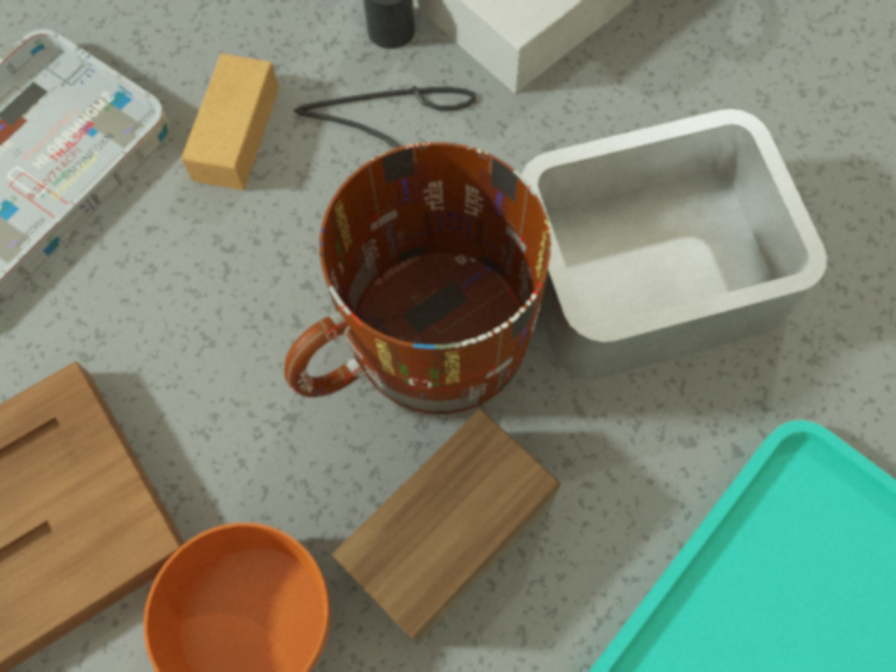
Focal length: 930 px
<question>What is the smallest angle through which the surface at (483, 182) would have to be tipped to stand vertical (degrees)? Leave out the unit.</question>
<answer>0</answer>
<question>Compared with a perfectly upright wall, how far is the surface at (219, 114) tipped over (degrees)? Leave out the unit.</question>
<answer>90</answer>
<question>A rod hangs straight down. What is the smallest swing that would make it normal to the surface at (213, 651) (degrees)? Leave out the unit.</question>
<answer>0</answer>
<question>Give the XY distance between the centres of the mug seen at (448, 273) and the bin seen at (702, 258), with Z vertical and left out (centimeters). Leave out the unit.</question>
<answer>12</answer>
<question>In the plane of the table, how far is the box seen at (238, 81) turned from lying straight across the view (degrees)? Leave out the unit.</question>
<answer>78</answer>
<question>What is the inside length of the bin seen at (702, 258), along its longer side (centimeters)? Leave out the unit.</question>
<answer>11</answer>
